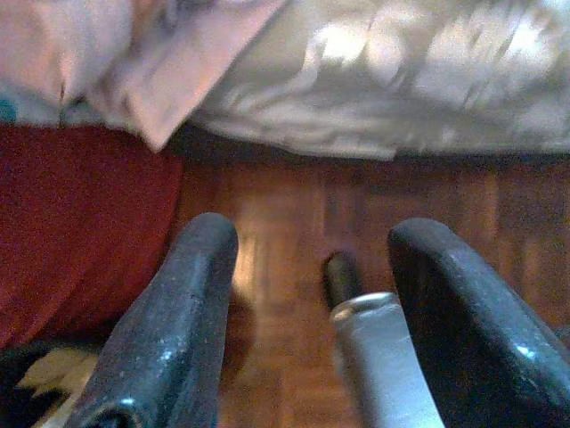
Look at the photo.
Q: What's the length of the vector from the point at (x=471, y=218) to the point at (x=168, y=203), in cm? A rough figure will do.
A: Looks like 56 centimeters.
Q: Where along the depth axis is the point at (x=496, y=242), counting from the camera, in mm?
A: Estimated at 679 millimeters.
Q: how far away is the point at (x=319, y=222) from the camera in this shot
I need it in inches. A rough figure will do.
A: 27 inches, roughly.
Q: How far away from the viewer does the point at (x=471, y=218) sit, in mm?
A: Approximately 679 millimeters.
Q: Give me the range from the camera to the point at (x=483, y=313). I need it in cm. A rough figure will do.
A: I'd estimate 6 centimeters.
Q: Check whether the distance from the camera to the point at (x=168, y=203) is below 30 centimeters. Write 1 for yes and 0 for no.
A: 0
